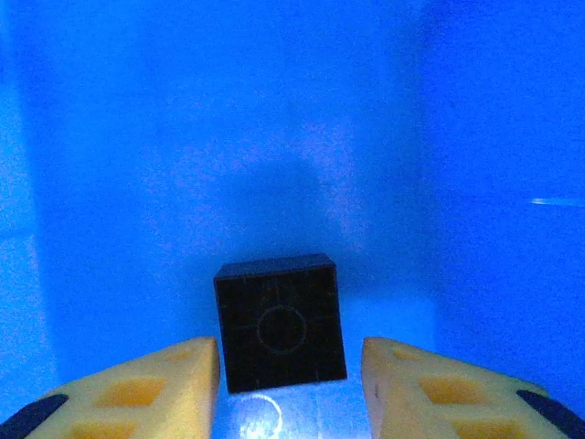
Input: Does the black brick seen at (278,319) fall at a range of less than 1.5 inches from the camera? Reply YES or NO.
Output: NO
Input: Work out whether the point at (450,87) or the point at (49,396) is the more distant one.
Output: The point at (450,87)
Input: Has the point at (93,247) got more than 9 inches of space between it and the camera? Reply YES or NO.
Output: NO
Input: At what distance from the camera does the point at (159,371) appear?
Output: 2.8 inches
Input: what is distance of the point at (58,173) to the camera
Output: 4.3 inches
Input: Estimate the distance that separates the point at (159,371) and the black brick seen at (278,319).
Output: 1.3 inches
